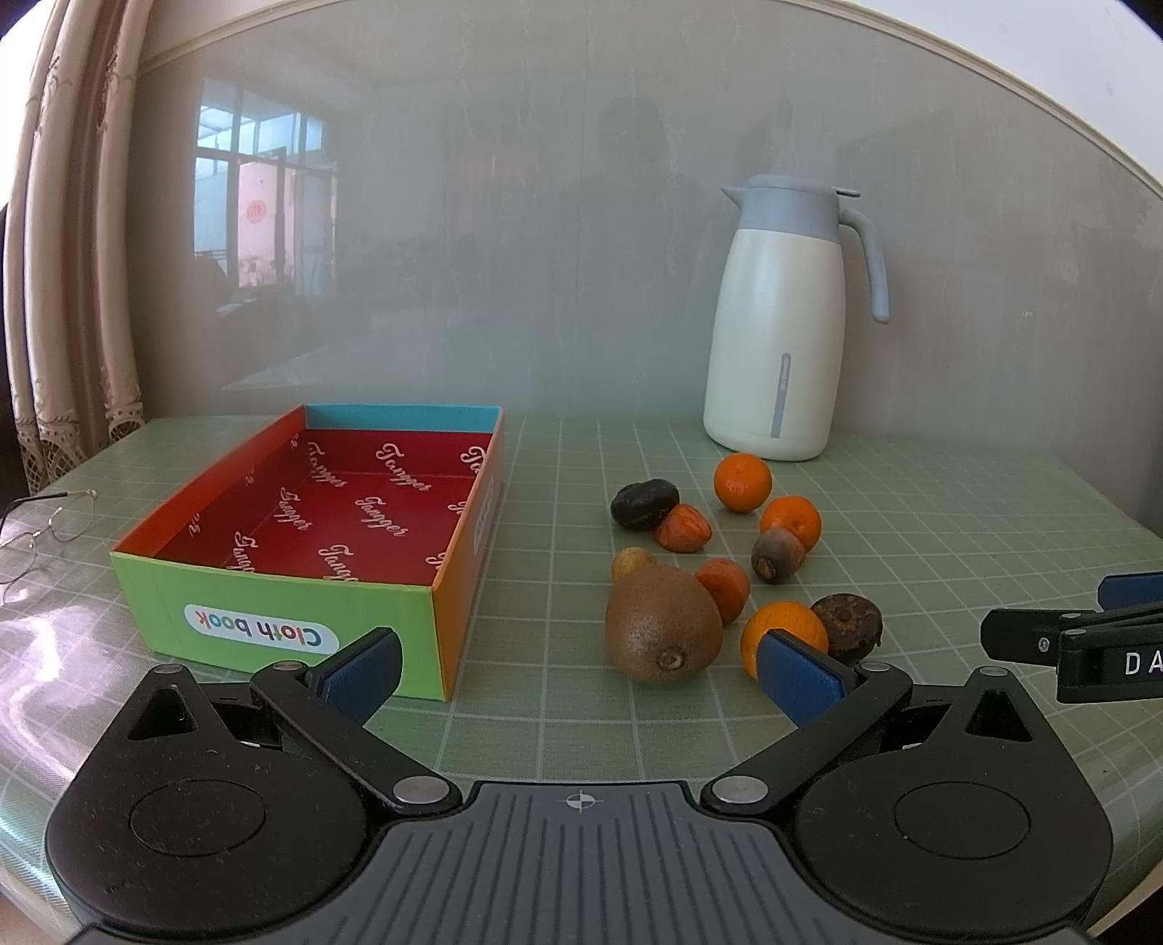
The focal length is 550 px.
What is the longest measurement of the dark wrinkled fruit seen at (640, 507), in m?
0.045 m.

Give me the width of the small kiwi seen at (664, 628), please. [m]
0.050 m.

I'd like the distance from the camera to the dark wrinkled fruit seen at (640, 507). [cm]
34.4 cm.

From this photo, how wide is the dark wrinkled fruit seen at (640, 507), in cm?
3.1 cm.

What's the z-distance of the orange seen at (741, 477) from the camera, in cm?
37.5 cm.

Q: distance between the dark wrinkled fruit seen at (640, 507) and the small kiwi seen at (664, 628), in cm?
14.1 cm.

